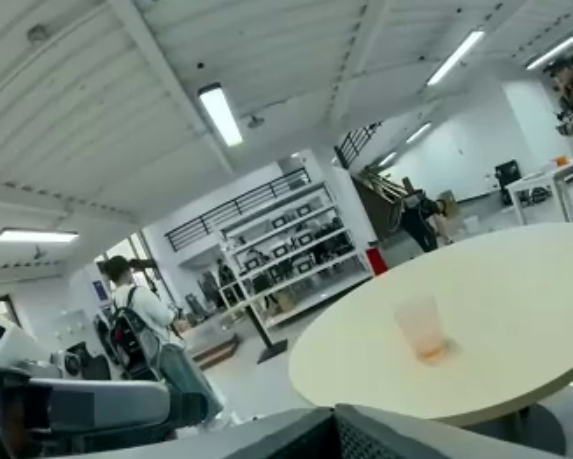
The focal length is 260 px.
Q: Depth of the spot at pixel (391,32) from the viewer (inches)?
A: 108.3 in
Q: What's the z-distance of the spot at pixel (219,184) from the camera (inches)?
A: 187.5 in
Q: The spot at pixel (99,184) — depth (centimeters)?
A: 323.7 cm
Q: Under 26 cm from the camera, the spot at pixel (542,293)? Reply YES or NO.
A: NO
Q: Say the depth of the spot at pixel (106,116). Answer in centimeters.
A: 228.9 cm
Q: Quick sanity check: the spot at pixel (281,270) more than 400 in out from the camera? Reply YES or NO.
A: NO
